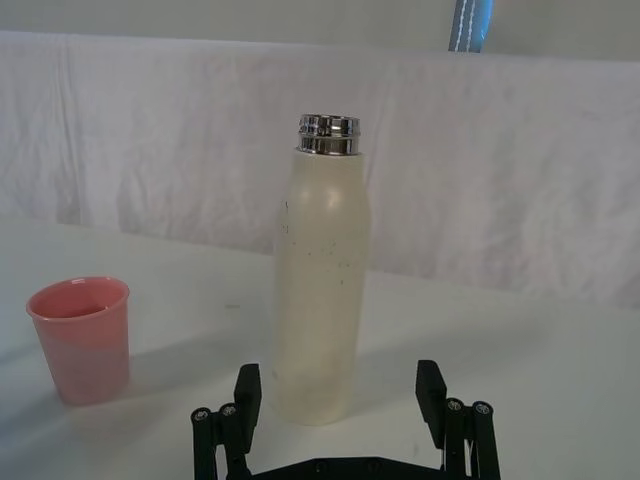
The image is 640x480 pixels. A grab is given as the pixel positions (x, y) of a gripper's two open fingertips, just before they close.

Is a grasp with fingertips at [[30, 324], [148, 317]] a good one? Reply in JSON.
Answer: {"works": true}

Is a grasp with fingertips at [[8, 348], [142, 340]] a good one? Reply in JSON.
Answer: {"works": true}

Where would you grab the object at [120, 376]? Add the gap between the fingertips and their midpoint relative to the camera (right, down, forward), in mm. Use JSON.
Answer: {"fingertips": [[15, 345], [147, 315]], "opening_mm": 90, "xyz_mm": [-186, 65, 306]}

